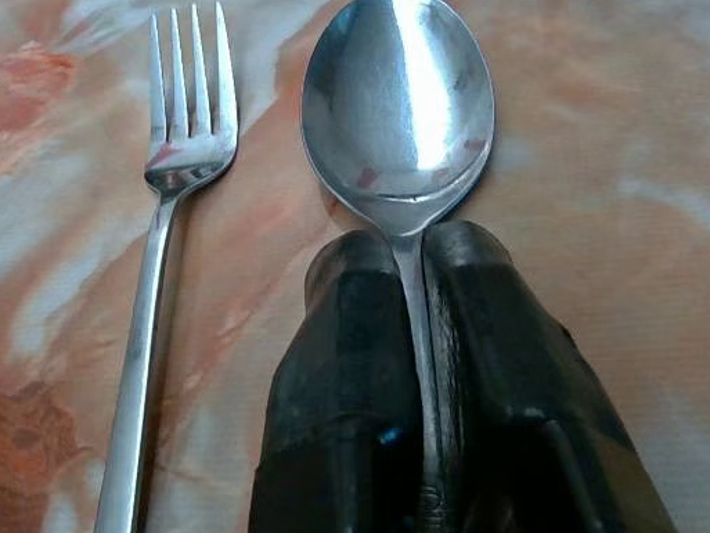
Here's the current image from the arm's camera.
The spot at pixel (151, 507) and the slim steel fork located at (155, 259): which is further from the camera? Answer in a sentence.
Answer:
Looking at the spot at pixel (151, 507) and the slim steel fork located at (155, 259), the one further back is the slim steel fork located at (155, 259).
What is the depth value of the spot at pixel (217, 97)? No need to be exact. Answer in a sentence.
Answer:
From the lens, the spot at pixel (217, 97) is about 145 mm away.
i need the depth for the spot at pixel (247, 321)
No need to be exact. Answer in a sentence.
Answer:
Along the camera's viewing axis, the spot at pixel (247, 321) is 111 mm out.
